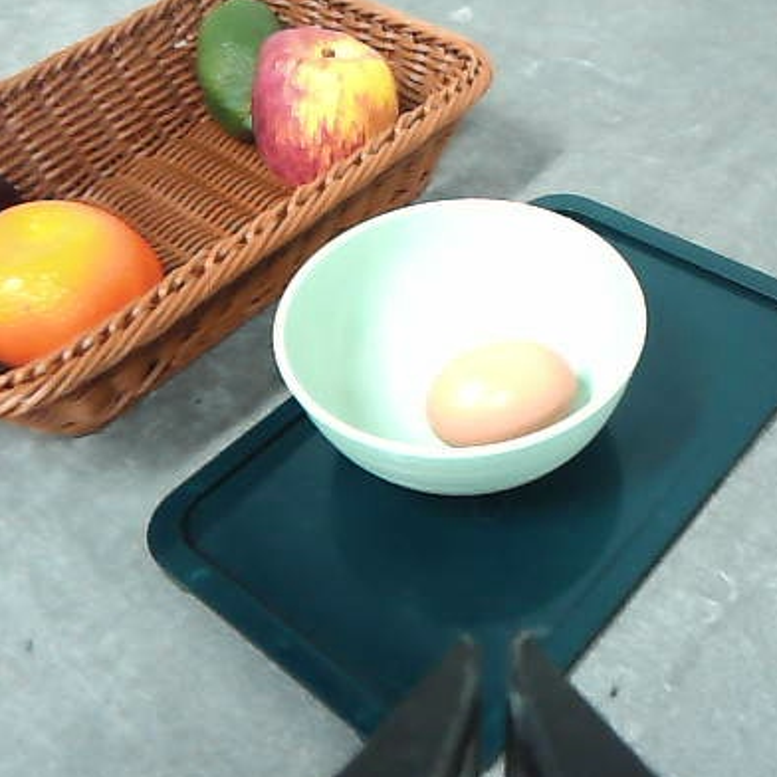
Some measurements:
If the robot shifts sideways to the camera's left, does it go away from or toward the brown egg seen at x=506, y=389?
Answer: Away from
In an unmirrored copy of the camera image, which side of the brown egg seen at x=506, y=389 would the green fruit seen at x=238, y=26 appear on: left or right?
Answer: Left
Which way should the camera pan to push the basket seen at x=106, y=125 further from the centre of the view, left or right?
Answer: Right
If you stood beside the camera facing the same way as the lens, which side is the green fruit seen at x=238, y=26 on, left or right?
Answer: Left
